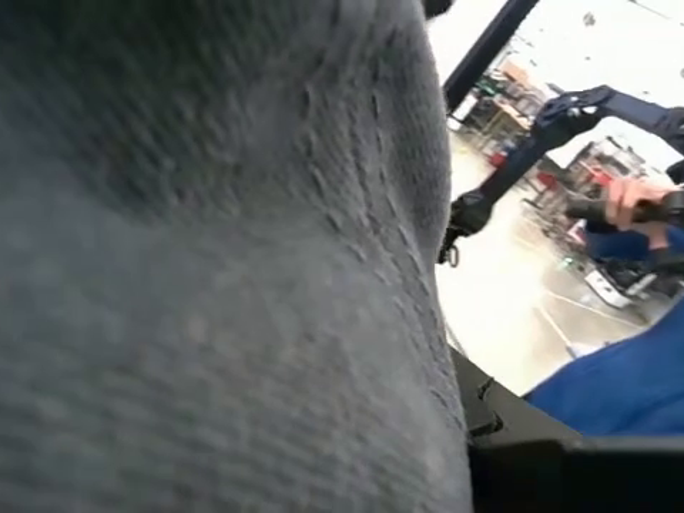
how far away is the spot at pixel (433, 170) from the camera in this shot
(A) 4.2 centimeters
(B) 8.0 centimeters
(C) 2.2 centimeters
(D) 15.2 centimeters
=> (B) 8.0 centimeters
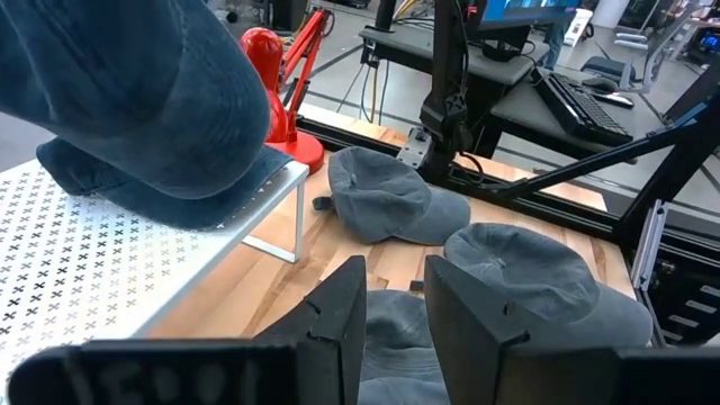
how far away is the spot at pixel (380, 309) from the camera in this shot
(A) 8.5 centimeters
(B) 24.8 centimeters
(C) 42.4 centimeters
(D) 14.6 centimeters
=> (C) 42.4 centimeters
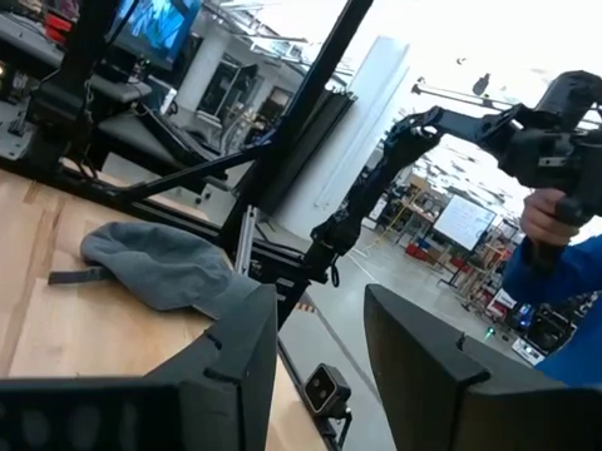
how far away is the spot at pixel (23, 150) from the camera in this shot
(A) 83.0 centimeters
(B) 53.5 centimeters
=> (B) 53.5 centimeters
